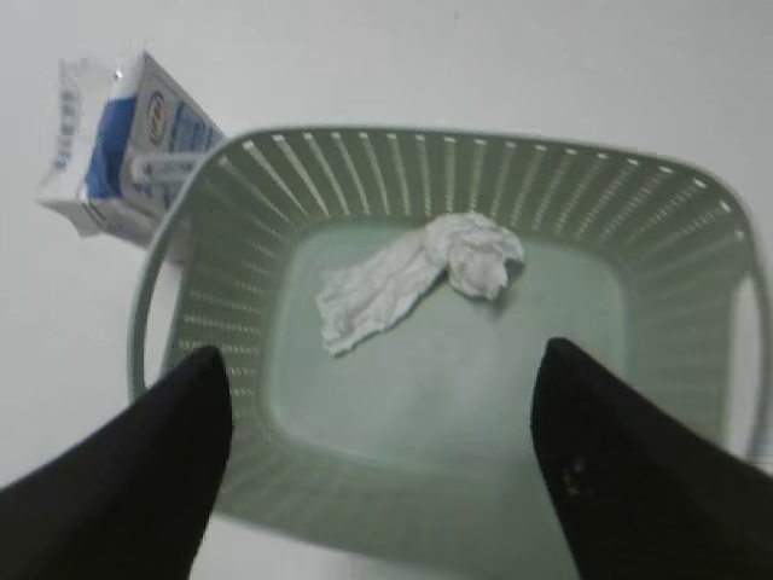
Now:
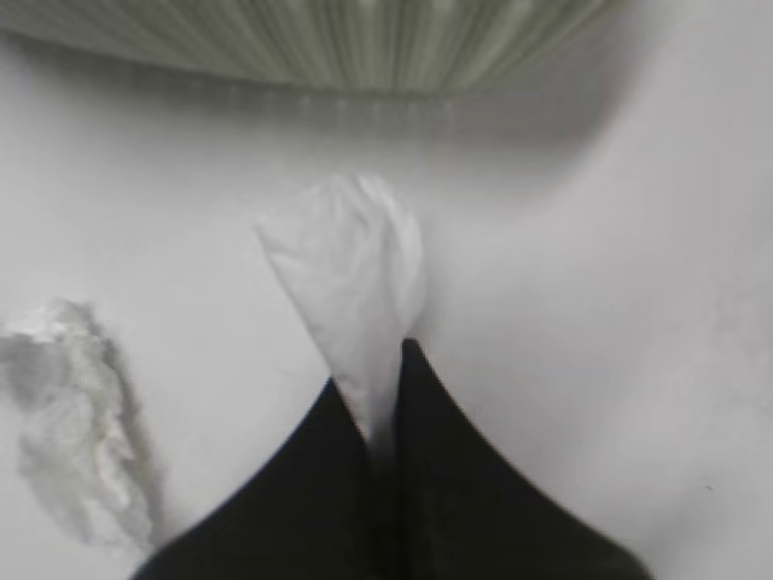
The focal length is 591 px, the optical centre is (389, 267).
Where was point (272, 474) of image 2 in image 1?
on the gripper
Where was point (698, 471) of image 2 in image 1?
out of view
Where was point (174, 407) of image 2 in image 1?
out of view
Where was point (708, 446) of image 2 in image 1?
out of view
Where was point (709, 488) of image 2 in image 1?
out of view
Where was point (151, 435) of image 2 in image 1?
out of view
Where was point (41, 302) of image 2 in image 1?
out of view
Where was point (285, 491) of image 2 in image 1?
on the gripper
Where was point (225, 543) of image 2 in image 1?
on the gripper
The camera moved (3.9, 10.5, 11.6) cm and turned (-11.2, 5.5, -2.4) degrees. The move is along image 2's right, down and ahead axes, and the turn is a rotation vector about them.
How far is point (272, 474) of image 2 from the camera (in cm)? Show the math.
Same point in image 1: it moves with the camera, so can't triangulate
Estimated depth ≈ 7.5 cm
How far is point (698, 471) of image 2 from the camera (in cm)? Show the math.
Same point in image 1: out of view, so can't triangulate
Estimated depth ≈ 16.4 cm
